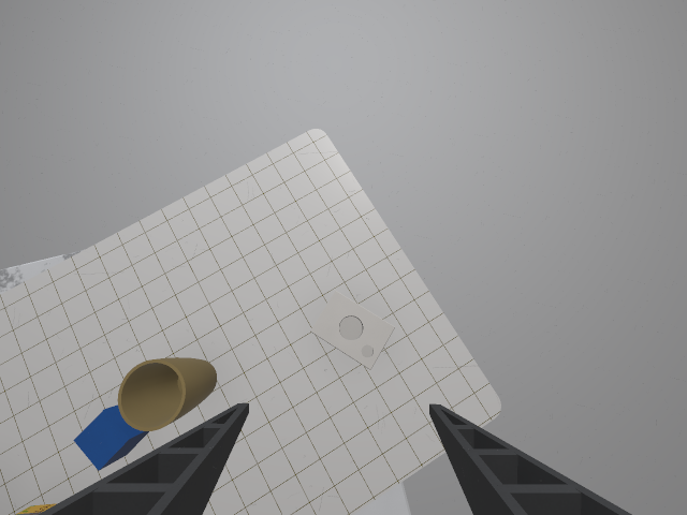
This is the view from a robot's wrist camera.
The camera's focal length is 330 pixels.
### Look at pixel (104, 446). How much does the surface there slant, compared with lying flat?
0 degrees

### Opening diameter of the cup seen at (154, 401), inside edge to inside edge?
4.6 cm

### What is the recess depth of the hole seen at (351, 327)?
1.5 cm

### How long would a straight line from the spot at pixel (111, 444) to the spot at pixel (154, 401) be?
5.0 cm

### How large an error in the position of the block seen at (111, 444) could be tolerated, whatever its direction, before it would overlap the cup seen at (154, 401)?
3.4 cm

